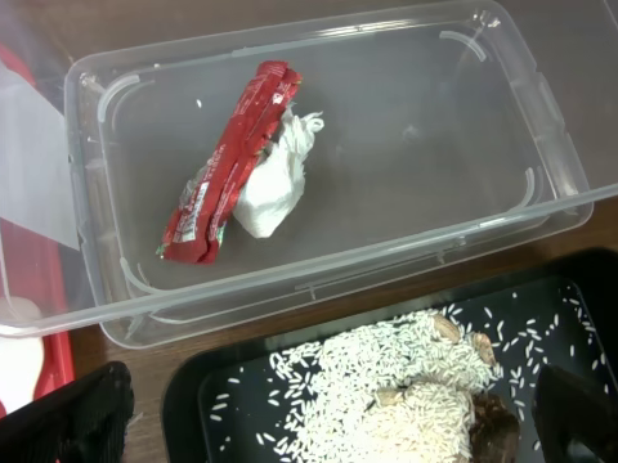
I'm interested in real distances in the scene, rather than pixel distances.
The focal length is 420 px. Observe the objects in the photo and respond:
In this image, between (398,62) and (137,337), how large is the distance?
0.247 m

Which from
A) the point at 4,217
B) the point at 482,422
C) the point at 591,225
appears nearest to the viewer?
the point at 4,217

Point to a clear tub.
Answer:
[439,154]

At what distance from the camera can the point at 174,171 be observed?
26.1cm

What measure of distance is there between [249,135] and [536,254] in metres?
0.196

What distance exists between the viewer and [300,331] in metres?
0.228

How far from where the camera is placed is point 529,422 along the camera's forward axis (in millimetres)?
235

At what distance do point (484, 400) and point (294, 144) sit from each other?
182mm

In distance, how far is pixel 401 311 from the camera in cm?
24.2

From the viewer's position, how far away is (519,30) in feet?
0.956

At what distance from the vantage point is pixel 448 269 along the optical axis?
10.10 inches

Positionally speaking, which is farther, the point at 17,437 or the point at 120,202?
the point at 120,202

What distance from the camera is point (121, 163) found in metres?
0.259

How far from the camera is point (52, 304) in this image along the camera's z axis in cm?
17.6

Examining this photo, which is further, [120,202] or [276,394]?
[120,202]

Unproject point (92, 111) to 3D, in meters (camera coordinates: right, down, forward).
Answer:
(-0.133, -0.074, 0.264)

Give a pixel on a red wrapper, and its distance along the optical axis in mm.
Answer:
[227, 160], 224 mm

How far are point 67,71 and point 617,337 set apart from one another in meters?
0.373

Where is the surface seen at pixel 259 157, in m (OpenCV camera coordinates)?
(-0.026, -0.040, 0.226)
